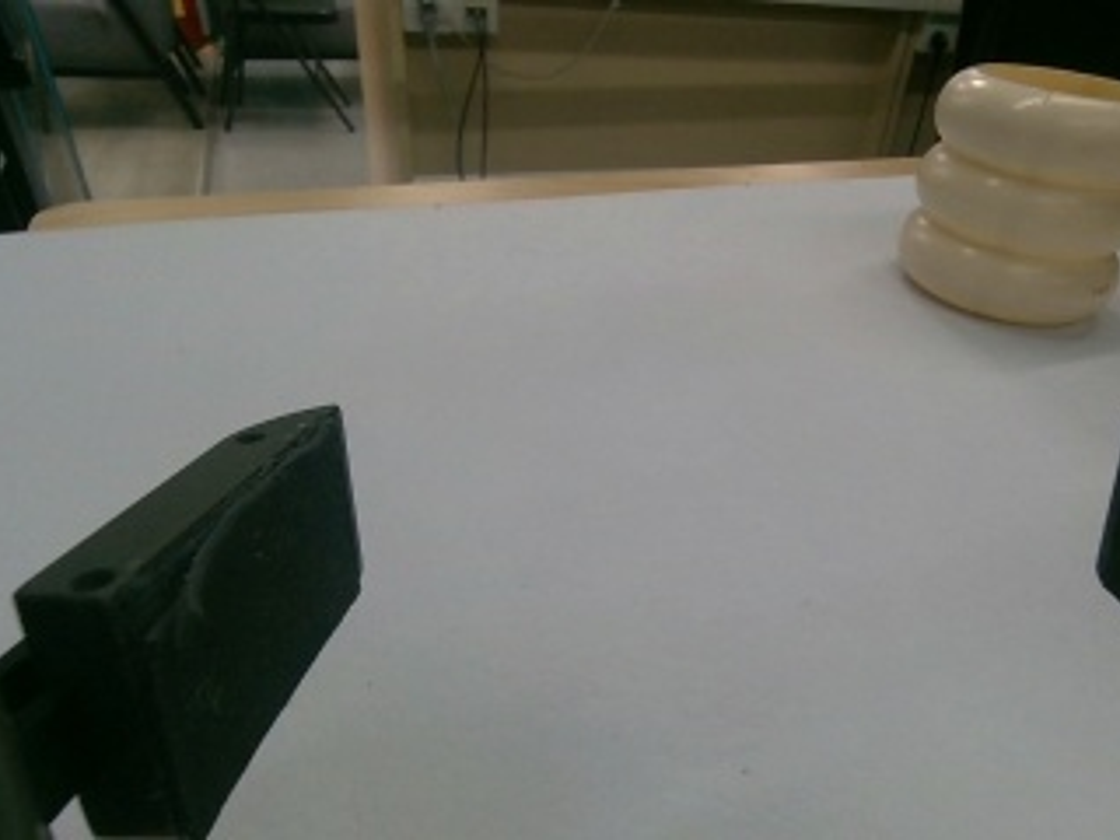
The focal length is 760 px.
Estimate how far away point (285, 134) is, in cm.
283.3
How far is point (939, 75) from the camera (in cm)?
179.7
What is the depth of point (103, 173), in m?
2.373
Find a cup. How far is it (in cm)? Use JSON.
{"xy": [1041, 194], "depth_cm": 32.1}
